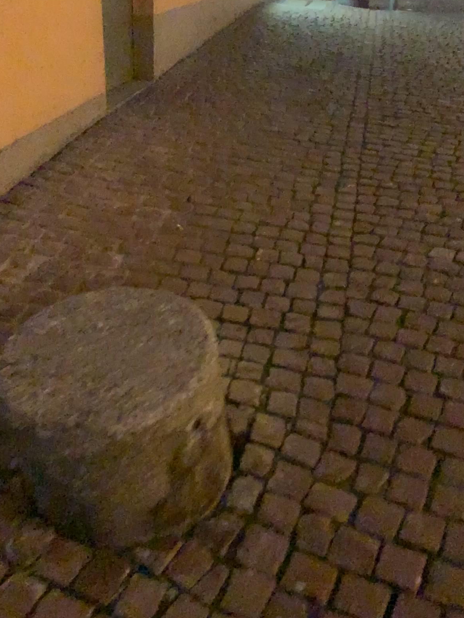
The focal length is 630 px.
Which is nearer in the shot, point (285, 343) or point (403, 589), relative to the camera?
point (403, 589)

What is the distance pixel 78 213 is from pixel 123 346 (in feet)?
4.91

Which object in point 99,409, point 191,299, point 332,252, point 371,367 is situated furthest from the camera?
point 332,252

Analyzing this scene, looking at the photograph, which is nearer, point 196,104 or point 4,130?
point 4,130

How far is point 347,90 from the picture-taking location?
4977 millimetres

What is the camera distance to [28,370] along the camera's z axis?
1314 mm

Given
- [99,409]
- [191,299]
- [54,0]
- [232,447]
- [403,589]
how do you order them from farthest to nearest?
[54,0], [191,299], [232,447], [403,589], [99,409]

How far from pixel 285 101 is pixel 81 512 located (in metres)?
3.85

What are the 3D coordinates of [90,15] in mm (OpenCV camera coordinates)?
(-771, -1600, 3495)

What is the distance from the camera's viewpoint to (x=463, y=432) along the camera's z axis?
5.66ft

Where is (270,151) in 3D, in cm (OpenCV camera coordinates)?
(22, -89, 359)

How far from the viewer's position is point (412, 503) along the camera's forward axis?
5.00 feet

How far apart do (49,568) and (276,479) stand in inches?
22.5

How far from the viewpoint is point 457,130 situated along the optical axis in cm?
411

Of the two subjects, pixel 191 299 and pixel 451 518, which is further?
pixel 191 299

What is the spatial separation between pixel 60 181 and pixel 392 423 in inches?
77.7

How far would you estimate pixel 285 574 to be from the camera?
4.47ft

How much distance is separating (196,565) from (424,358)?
103cm

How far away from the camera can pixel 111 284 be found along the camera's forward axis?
7.39ft

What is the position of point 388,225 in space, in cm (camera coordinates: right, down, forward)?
(72, -38, 285)

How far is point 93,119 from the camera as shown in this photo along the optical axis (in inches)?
146

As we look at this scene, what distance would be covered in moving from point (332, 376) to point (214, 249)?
86 cm

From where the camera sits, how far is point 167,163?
10.7ft
